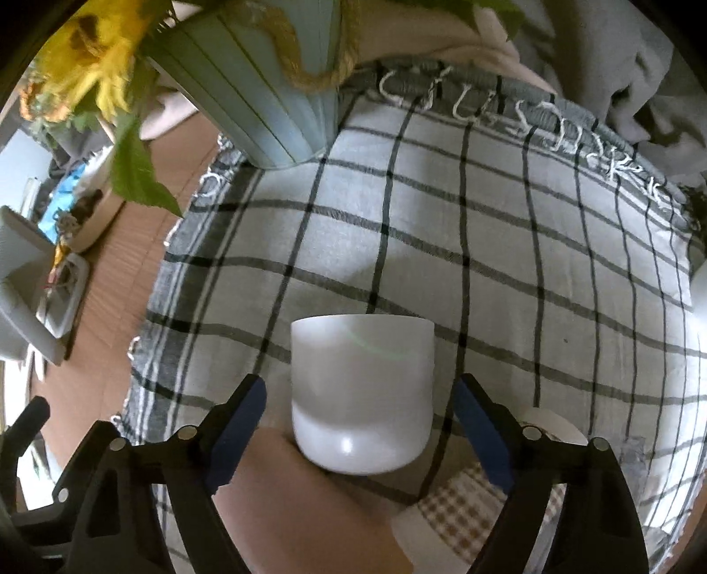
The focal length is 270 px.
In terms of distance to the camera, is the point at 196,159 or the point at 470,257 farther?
the point at 196,159

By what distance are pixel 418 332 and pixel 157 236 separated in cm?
26.5

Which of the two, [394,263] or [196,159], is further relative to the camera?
[196,159]

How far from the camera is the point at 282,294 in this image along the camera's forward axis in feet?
0.57

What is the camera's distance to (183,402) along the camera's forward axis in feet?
0.51

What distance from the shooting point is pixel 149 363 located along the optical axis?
0.17 metres

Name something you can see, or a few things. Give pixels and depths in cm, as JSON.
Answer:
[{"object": "pink cup", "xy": [309, 508], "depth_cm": 9.0}, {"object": "white cup", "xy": [360, 393], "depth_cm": 9.8}, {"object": "checked paper cup", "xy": [460, 517], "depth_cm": 8.0}, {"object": "checked cloth", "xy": [508, 274], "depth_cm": 16.4}]

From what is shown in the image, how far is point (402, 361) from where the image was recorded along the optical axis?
3.93 inches

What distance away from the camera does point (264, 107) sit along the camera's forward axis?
14.0cm

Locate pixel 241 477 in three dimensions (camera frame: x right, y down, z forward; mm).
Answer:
(-50, 75, 92)

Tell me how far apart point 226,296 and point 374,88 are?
0.25m

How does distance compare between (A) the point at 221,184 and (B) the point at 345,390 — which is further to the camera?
(A) the point at 221,184

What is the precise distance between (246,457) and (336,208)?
0.17 meters

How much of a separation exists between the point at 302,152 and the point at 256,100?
0.07 meters

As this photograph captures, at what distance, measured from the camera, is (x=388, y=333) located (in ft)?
0.33

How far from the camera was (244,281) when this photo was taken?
18.0cm

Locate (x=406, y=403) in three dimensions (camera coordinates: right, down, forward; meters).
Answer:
(0.019, 0.039, 0.099)

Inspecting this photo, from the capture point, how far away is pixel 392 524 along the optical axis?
0.09m
